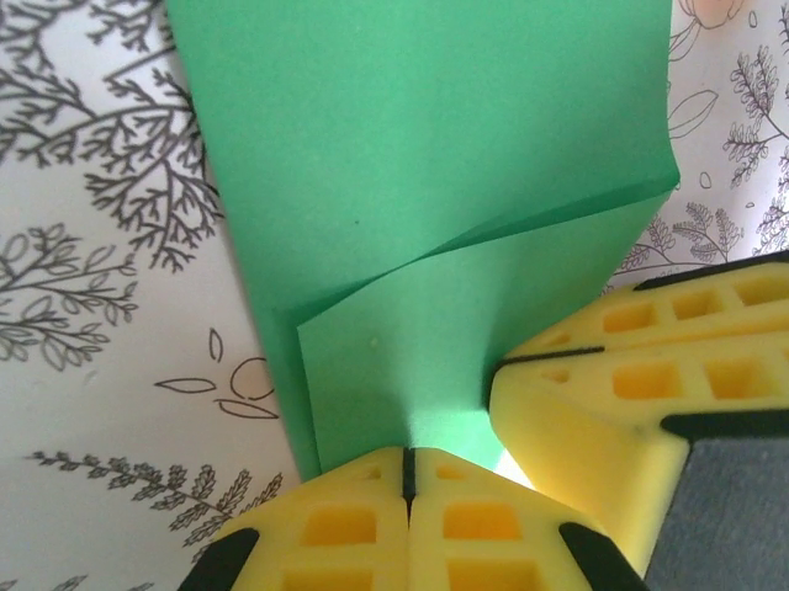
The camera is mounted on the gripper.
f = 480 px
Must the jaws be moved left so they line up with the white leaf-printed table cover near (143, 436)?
yes

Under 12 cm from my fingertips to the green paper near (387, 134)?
yes

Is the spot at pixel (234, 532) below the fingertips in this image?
yes

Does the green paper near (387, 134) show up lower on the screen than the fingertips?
no

